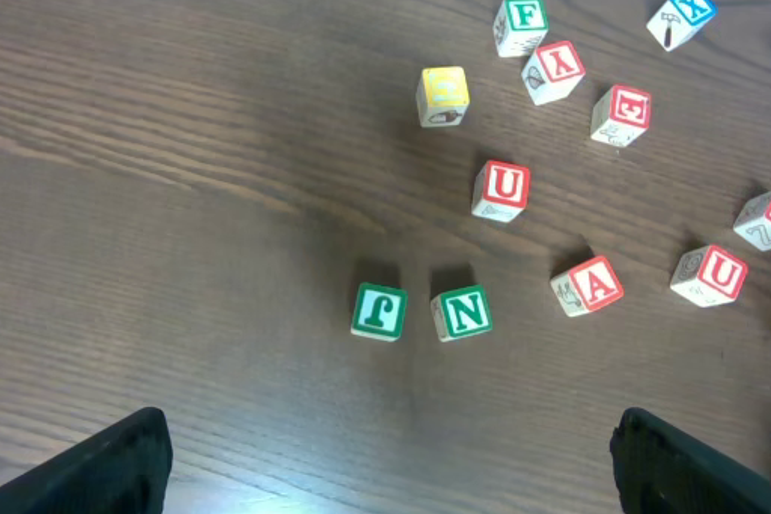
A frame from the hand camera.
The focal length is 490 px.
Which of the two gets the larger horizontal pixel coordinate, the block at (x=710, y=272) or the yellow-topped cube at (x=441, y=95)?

the block

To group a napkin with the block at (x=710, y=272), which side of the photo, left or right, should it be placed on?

right

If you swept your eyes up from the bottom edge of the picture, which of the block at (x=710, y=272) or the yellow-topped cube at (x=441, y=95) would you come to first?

the block

